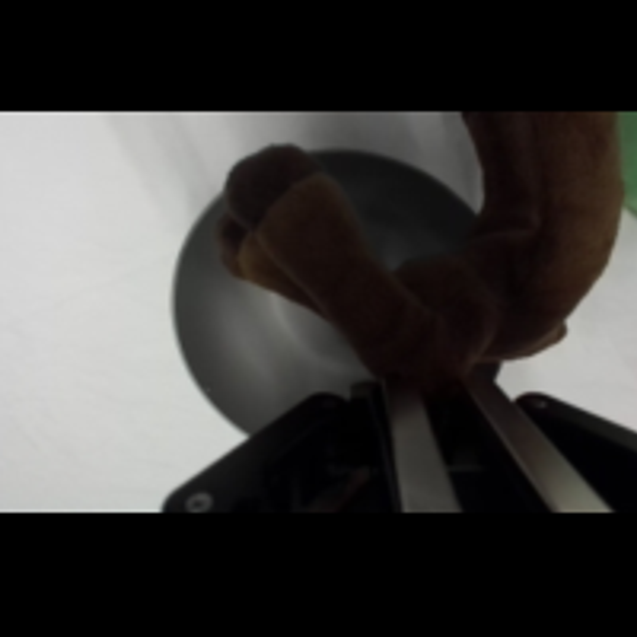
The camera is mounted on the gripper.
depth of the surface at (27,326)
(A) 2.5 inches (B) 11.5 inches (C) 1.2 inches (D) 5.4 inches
(B) 11.5 inches
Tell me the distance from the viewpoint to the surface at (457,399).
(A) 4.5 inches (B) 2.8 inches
(A) 4.5 inches
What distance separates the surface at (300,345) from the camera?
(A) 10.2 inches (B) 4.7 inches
(A) 10.2 inches
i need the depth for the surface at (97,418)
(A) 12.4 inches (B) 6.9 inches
(A) 12.4 inches
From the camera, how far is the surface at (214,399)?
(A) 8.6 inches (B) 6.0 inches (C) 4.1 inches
(A) 8.6 inches
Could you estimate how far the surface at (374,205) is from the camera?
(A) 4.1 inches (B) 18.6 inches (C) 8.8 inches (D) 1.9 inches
(C) 8.8 inches
